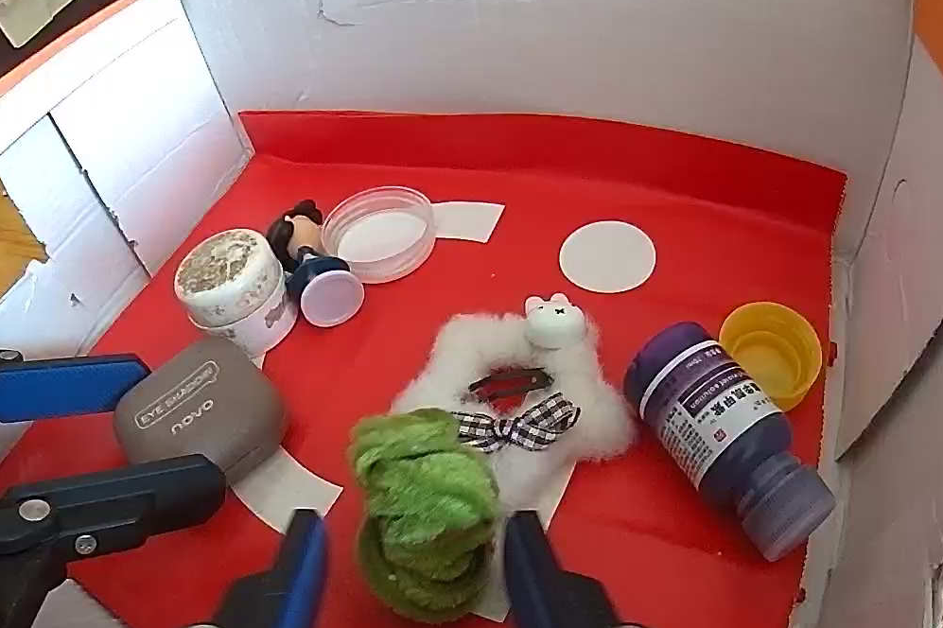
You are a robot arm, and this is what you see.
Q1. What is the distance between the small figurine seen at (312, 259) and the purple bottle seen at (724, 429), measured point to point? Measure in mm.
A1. ~132 millimetres

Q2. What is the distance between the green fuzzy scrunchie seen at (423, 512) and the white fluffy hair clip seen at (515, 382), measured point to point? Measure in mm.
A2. ~56 millimetres

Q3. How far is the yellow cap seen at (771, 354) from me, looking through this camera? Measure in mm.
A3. ~139 millimetres

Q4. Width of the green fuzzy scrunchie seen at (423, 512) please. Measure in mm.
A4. ~27 millimetres

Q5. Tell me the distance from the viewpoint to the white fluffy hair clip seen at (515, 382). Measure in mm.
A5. ~151 millimetres

